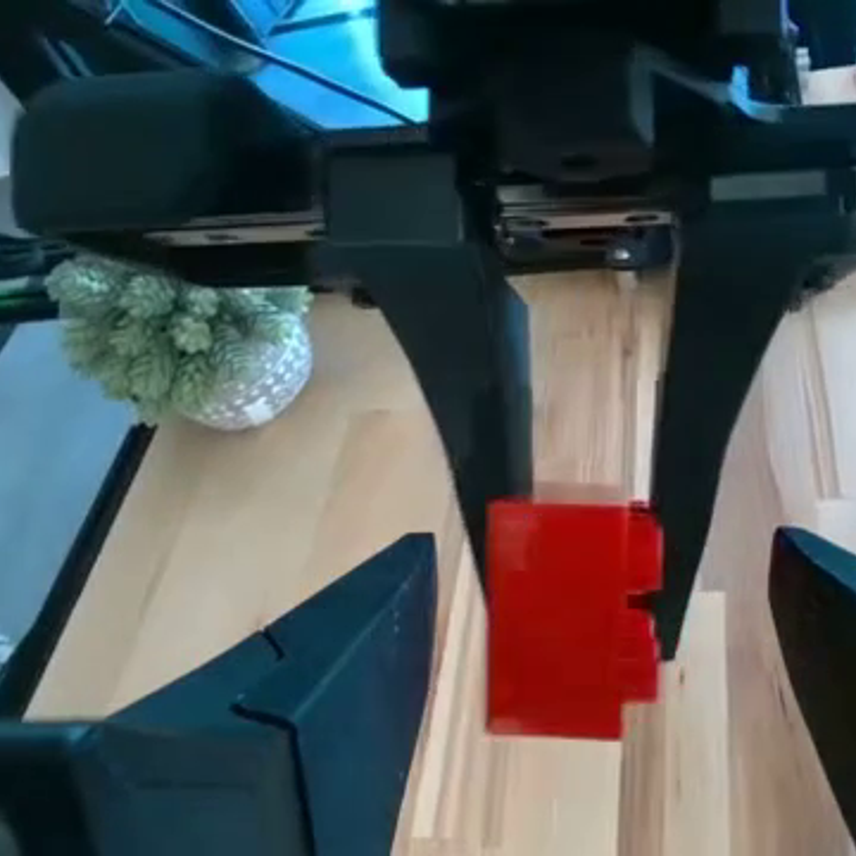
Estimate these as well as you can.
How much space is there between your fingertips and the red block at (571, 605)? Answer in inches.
0.4 in, roughly.
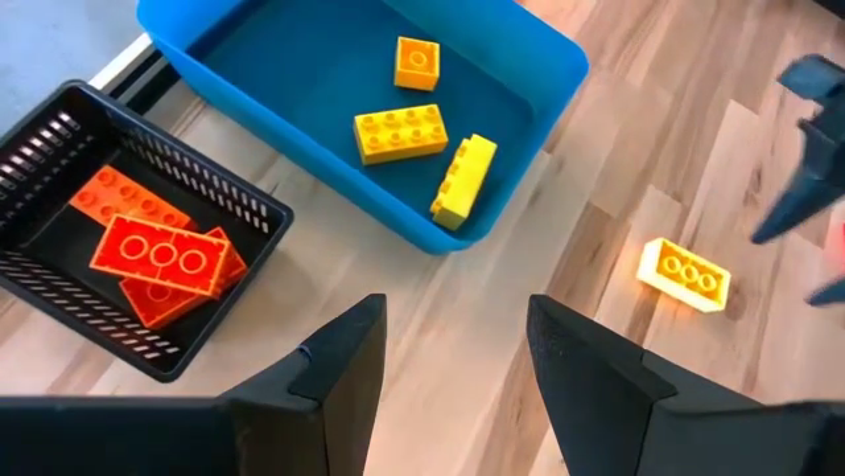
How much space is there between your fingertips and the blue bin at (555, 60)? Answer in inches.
11.3 in, roughly.
